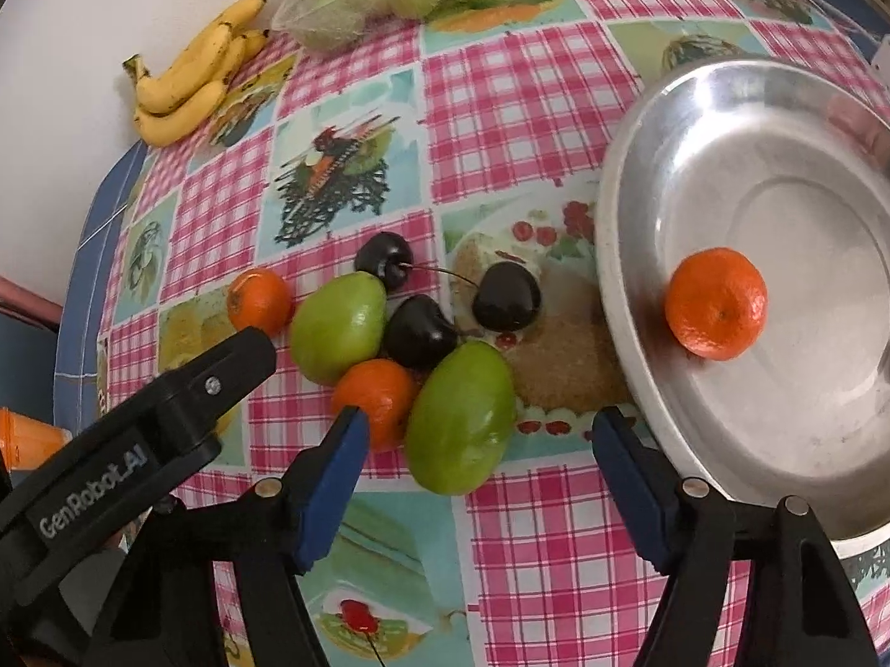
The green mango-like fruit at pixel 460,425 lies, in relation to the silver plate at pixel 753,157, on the left side of it in the image.
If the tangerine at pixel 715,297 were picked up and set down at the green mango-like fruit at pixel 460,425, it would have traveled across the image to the left.
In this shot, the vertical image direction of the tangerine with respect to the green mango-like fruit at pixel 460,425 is up.
